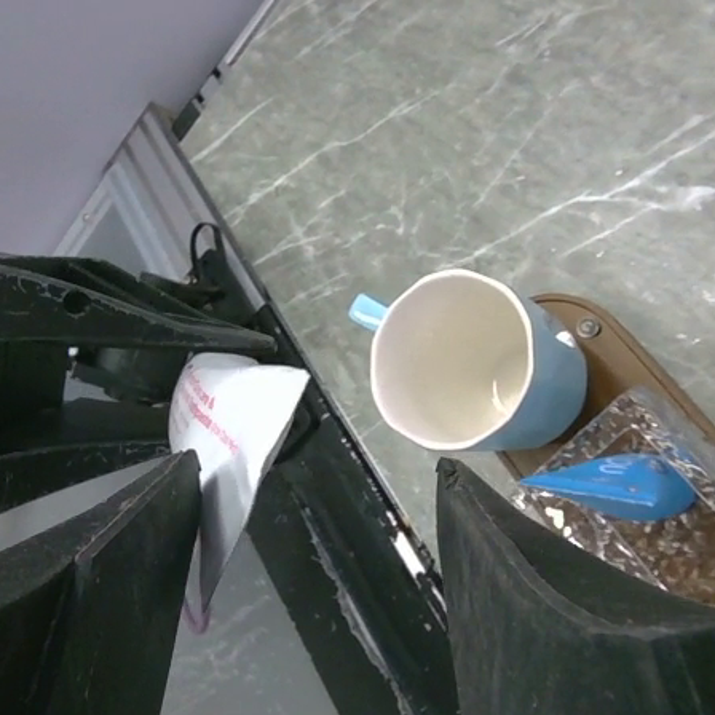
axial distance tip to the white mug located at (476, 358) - 18 centimetres
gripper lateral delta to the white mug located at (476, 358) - Right: 8 centimetres
